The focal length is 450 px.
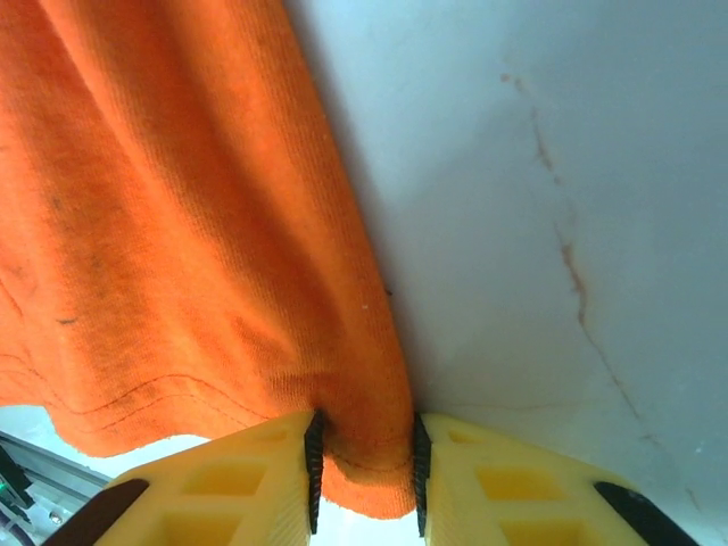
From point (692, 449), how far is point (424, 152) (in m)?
0.06

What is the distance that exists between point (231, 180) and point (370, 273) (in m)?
0.03

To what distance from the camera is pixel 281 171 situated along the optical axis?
7.2 cm

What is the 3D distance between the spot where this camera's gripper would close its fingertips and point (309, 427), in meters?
0.02

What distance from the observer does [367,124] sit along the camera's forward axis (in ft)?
0.21

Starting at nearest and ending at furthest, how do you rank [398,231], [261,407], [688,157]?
[688,157]
[398,231]
[261,407]

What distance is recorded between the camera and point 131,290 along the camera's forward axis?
0.10 m

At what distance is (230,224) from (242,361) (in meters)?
0.03

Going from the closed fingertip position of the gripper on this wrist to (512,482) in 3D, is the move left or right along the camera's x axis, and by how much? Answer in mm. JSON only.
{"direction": "right", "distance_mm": 23}

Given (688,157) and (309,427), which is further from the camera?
(309,427)

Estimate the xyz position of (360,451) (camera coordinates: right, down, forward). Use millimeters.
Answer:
(0, 35, 87)

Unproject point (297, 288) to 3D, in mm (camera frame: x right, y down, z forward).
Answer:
(-12, 3, 81)

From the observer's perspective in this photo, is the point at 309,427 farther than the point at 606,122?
Yes

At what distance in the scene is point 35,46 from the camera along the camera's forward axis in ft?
0.25

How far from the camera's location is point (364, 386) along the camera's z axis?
0.268ft

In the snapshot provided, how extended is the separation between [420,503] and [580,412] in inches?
1.35

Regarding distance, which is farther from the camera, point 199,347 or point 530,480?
point 199,347

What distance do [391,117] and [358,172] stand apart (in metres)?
0.01

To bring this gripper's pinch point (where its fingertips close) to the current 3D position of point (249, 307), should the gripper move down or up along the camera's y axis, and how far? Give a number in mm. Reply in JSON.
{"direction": "up", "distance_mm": 27}

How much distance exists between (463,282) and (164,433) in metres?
0.09

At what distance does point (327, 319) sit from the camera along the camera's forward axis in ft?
0.27

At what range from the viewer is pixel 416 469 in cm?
8.7

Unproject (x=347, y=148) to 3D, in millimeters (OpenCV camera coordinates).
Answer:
(-2, -19, 69)

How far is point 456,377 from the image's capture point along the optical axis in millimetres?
83

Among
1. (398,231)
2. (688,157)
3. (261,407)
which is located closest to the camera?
(688,157)

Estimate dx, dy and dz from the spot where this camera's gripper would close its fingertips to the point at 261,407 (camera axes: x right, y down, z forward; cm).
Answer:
(-2.3, -0.5, 0.1)

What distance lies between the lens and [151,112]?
0.07m
